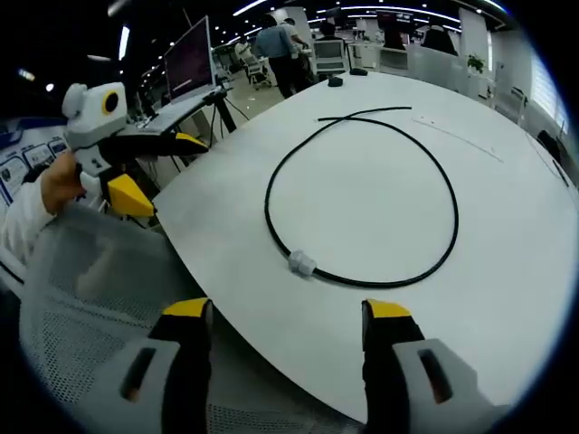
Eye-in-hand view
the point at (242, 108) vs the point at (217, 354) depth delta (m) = 2.897
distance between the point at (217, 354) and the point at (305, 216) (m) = 0.218
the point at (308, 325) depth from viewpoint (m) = 0.178
